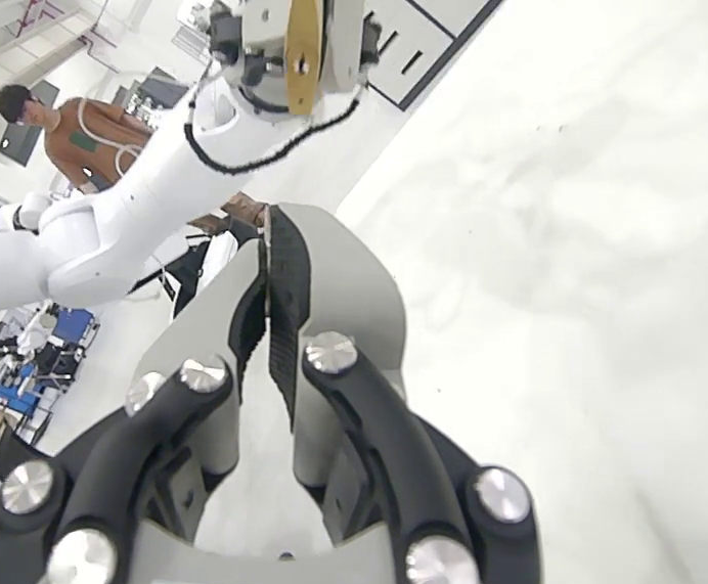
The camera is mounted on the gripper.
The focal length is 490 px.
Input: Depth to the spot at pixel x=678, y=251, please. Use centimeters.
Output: Looks like 28.4 centimeters.
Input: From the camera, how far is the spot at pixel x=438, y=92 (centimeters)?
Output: It's about 57.1 centimeters away.
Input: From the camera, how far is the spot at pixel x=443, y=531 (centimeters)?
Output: It's about 7.5 centimeters away.
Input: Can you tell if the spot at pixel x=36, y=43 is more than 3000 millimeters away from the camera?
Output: Yes
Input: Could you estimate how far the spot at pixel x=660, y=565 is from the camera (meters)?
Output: It's roughly 0.233 meters from the lens.
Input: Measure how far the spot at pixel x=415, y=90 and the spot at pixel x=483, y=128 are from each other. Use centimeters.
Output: Approximately 200.4 centimeters.
